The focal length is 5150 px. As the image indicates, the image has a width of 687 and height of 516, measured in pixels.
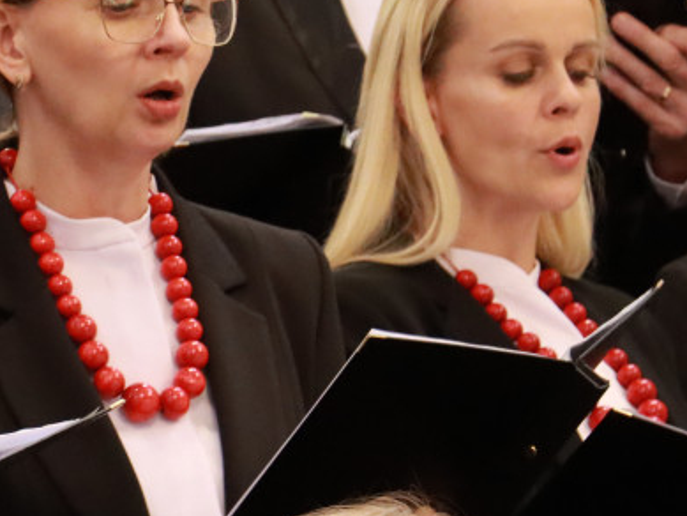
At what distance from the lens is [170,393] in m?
5.40

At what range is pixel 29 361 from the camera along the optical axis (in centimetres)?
535

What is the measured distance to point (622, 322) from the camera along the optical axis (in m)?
5.23

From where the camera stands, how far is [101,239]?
5.61 metres

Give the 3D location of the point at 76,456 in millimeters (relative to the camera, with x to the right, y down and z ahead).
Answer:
(-269, 201, 5195)

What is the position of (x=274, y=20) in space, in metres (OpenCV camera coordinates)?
(-0.10, -0.35, 7.64)

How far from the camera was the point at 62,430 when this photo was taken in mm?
4444

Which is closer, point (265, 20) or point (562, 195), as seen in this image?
point (562, 195)

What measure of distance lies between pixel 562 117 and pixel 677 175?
1.28m

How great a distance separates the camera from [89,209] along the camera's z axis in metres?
5.64

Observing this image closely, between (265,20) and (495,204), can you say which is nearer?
(495,204)

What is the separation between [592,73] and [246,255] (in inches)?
35.8

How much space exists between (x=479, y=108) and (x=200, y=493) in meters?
1.18

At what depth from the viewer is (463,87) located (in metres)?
6.42

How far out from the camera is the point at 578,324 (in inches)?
251

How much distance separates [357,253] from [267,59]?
122 cm

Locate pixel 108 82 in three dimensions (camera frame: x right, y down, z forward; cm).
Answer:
(-25, -19, 550)

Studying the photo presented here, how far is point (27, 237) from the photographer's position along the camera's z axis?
5555mm

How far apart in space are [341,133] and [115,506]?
1.30 metres

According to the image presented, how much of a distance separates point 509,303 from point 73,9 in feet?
3.20

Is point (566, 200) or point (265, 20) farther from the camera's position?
point (265, 20)
